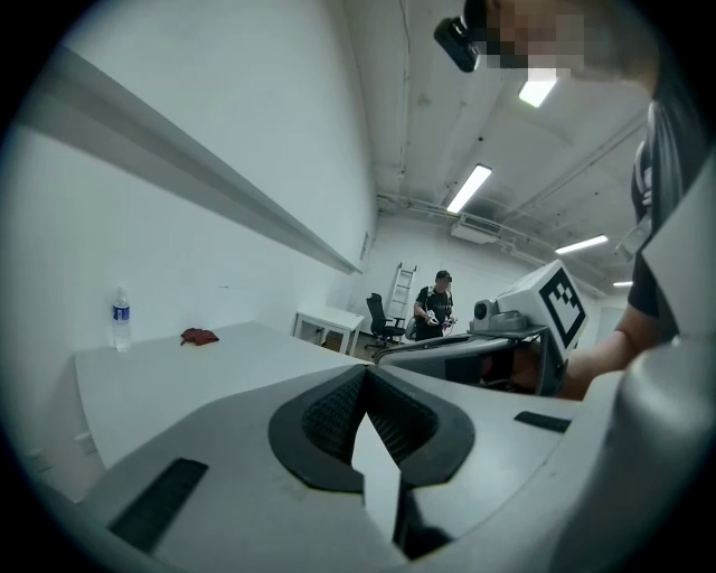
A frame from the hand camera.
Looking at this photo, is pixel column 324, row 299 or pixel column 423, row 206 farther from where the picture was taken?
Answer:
Pixel column 423, row 206
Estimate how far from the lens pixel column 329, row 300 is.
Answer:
7.5 feet
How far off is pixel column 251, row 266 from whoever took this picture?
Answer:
2.9 feet
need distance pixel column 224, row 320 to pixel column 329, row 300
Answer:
5.1 feet
